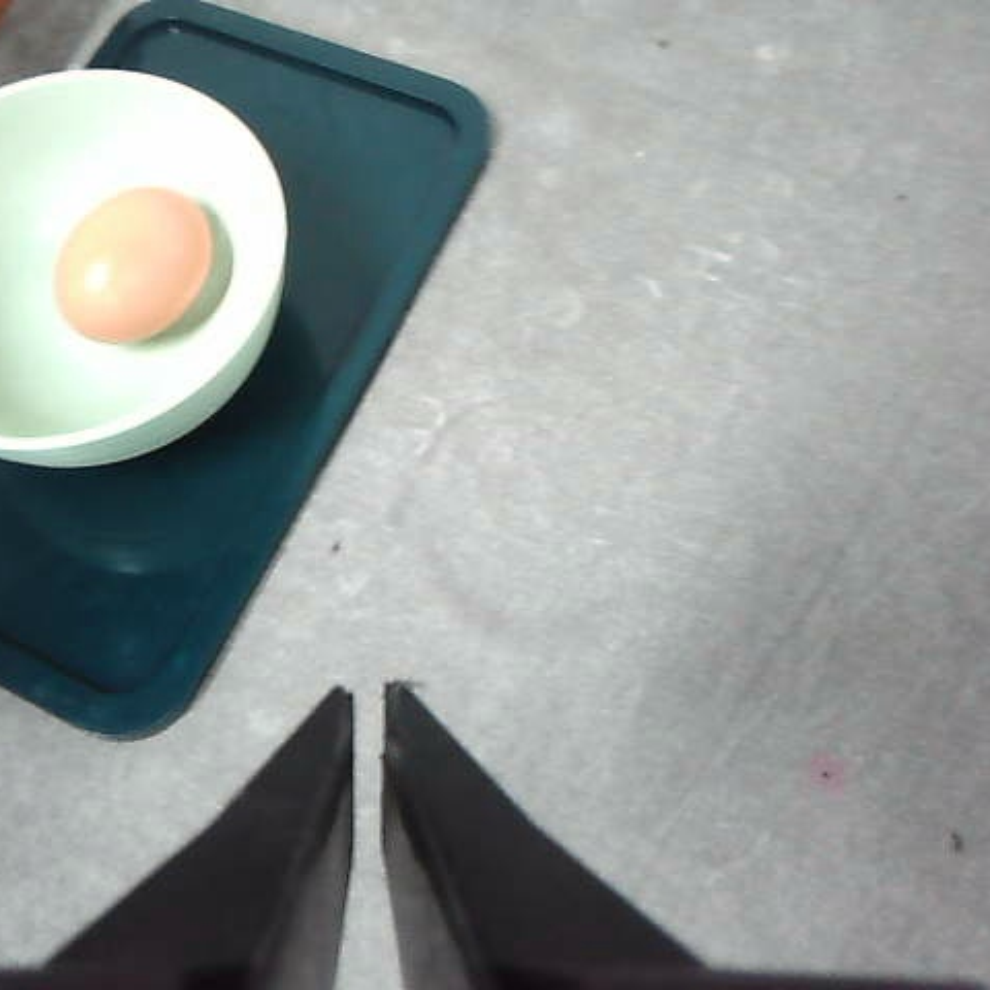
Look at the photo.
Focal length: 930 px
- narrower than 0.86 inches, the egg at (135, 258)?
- No.
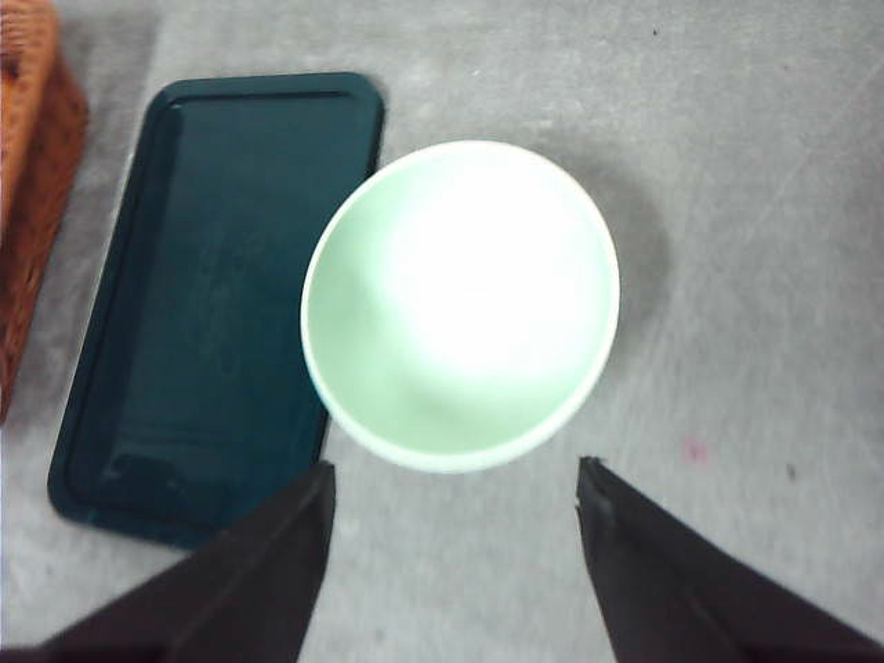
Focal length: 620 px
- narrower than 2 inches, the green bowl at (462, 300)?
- No.
